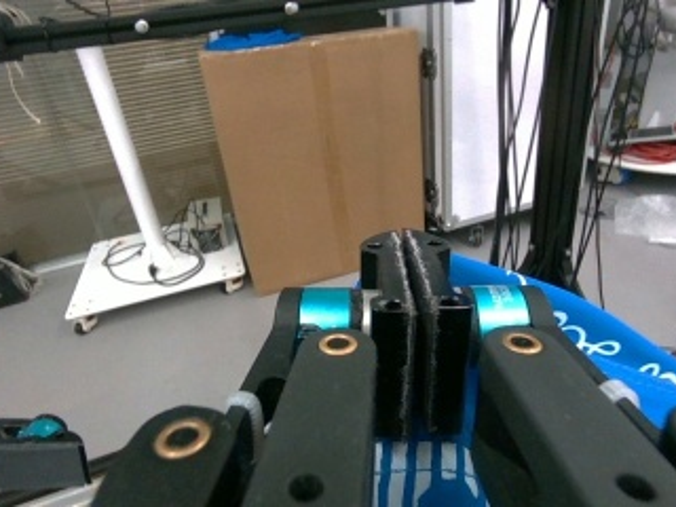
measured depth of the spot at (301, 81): 1.50 m
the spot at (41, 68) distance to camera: 1.80 m
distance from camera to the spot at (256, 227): 1.67 m
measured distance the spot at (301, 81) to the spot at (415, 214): 0.69 m
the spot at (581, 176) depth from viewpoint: 1.12 m
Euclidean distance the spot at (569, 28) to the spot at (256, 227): 1.13 m
